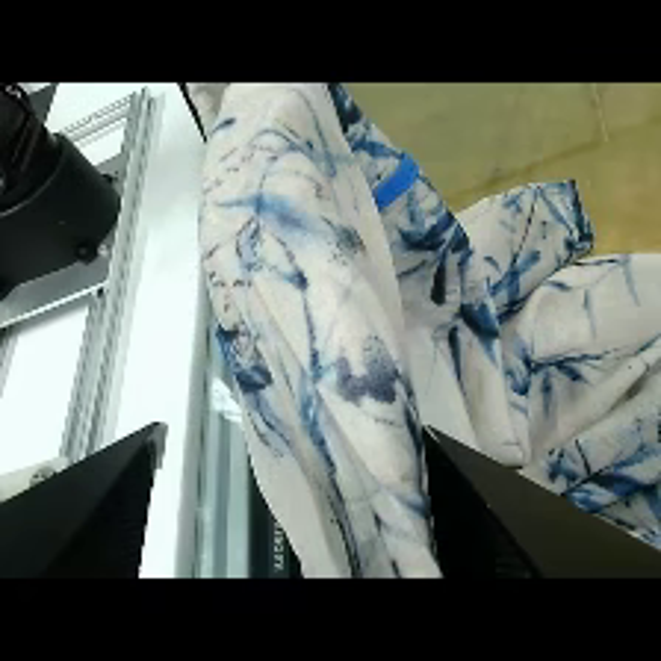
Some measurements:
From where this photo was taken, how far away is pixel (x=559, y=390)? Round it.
32 cm.
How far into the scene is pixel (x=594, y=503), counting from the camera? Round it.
26 cm.
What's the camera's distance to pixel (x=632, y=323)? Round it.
33 cm.
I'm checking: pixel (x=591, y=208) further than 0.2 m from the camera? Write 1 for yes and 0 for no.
1
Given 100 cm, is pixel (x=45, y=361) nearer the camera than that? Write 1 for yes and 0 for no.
1
